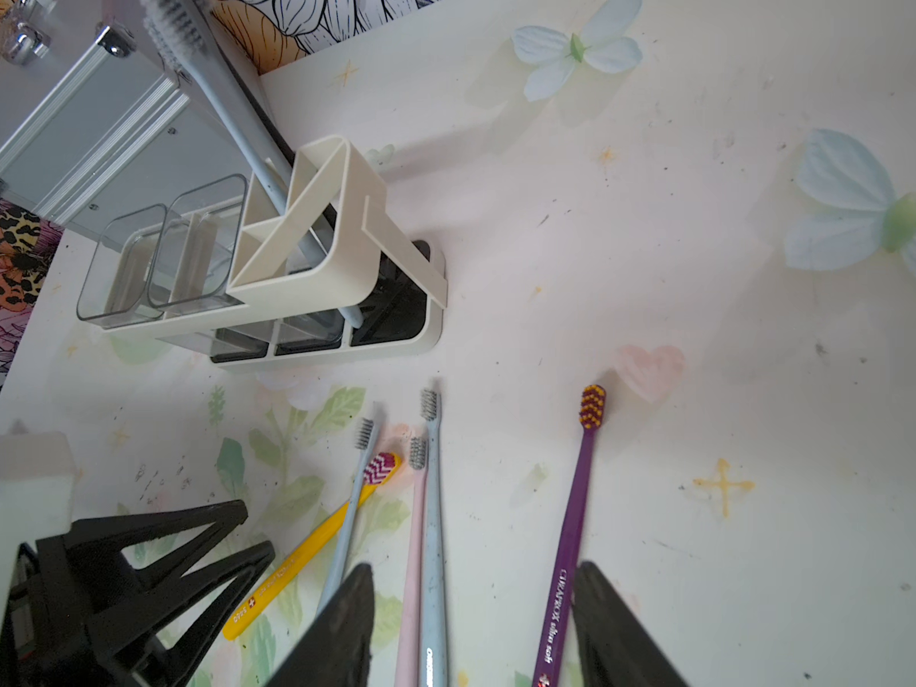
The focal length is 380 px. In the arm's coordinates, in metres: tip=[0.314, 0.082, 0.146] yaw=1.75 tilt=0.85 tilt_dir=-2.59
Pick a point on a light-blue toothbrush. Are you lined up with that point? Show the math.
Light-blue toothbrush: pixel (434, 633)
Going straight down, the gripper lands at: (568, 529)
Error right in the image ≈ -0.082 m
Error up in the image ≈ -0.056 m
Image right, in the arm's axes = (cos(yaw), sin(yaw)) = (cos(1.75), sin(1.75)) = (-0.178, 0.984)
Image up, in the arm's axes = (-sin(yaw), cos(yaw)) = (-0.984, -0.178)
Move = error right × image right + error up × image up = -0.082 × (-0.178, 0.984) + (-0.056) × (-0.984, -0.178) = (0.070, -0.071) m
New position = tip + move = (0.314, 0.082) + (0.070, -0.071) = (0.384, 0.011) m
Distance to move = √(0.070² + (-0.071)²) = 0.100 m
Lined up (within 0.02 m)? 0.100 ≥ 0.02, so no
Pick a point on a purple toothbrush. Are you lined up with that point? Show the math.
Purple toothbrush: pixel (549, 656)
Going straight down, the gripper lands at: (568, 529)
Error right in the image ≈ -0.013 m
Error up in the image ≈ -0.058 m
Image right, in the arm's axes = (cos(yaw), sin(yaw)) = (cos(1.75), sin(1.75)) = (-0.178, 0.984)
Image up, in the arm's axes = (-sin(yaw), cos(yaw)) = (-0.984, -0.178)
Move = error right × image right + error up × image up = -0.013 × (-0.178, 0.984) + (-0.058) × (-0.984, -0.178) = (0.059, -0.002) m
New position = tip + move = (0.314, 0.082) + (0.059, -0.002) = (0.373, 0.080) m
Distance to move = √(0.059² + (-0.002)²) = 0.059 m
Lined up (within 0.02 m)? 0.059 ≥ 0.02, so no
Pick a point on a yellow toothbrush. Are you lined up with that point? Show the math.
Yellow toothbrush: pixel (385, 464)
Going straight down, the gripper lands at: (568, 529)
Error right in the image ≈ -0.122 m
Error up in the image ≈ 0.035 m
Image right, in the arm's axes = (cos(yaw), sin(yaw)) = (cos(1.75), sin(1.75)) = (-0.178, 0.984)
Image up, in the arm's axes = (-sin(yaw), cos(yaw)) = (-0.984, -0.178)
Move = error right × image right + error up × image up = -0.122 × (-0.178, 0.984) + 0.035 × (-0.984, -0.178) = (-0.013, -0.126) m
New position = tip + move = (0.314, 0.082) + (-0.013, -0.126) = (0.301, -0.044) m
Distance to move = √((-0.013)² + (-0.126)²) = 0.127 m
Lined up (within 0.02 m)? 0.127 ≥ 0.02, so no
